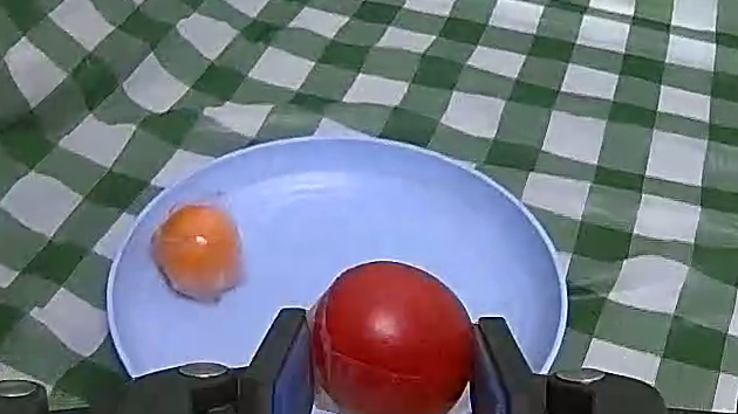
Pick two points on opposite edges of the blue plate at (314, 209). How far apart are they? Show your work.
Physical span ≈ 19.7 cm
Opposite edges: (116, 256), (555, 252)
Apparent span = √((555 - 116)² + (256 - 252)²) = 439 px
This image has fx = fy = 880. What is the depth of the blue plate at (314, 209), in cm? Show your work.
Depth = focal length · physical span / apparent span = 880 · 19.7 / 439 = 39.5 cm
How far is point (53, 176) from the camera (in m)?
0.427
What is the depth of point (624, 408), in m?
0.090
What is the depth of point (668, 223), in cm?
43.6
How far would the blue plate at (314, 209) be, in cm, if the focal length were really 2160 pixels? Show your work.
Depth = focal length · physical span / apparent span = 2160 · 19.7 / 439 = 96.9 cm
